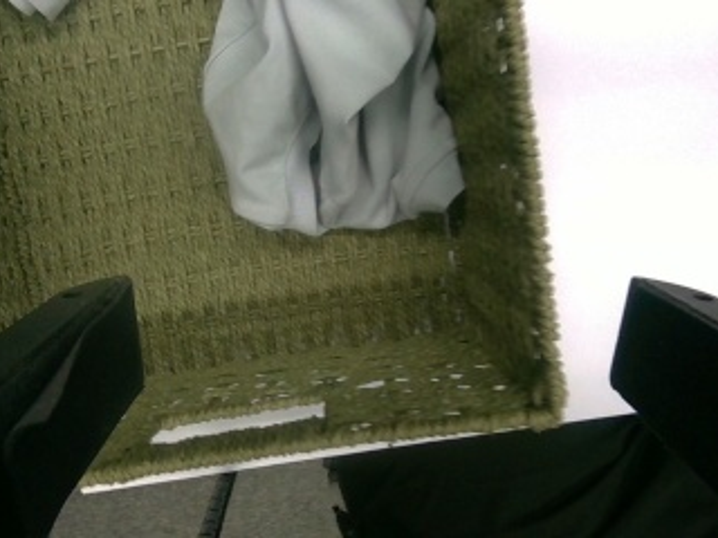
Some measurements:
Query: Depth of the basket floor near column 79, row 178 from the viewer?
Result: That's 268 mm.
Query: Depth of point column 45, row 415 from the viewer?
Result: That's 61 mm.
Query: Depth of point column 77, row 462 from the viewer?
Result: That's 68 mm.
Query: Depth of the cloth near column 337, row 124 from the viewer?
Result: That's 213 mm.
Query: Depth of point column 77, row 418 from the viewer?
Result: That's 68 mm.
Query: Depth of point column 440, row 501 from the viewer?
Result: That's 351 mm.
